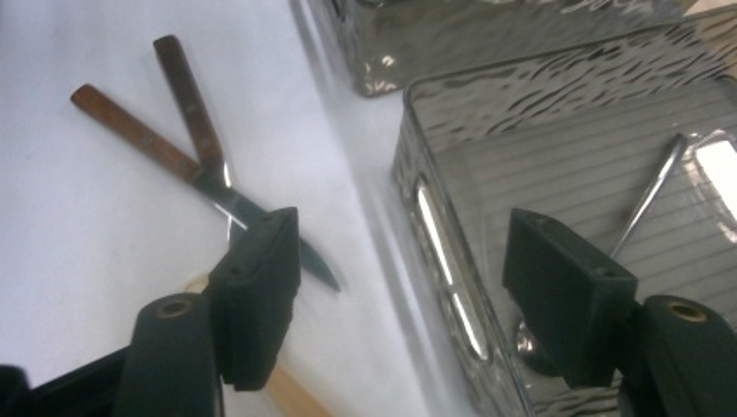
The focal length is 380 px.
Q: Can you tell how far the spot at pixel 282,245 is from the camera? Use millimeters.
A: 85 millimeters
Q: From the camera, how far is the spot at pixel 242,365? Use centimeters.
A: 7.0 centimeters
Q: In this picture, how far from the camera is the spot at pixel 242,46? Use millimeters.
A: 259 millimeters
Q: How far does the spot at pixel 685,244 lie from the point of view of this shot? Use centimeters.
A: 22.3 centimeters
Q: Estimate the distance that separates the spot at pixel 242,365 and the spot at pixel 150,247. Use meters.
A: 0.173 meters
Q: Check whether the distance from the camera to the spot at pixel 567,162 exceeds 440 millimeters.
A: no
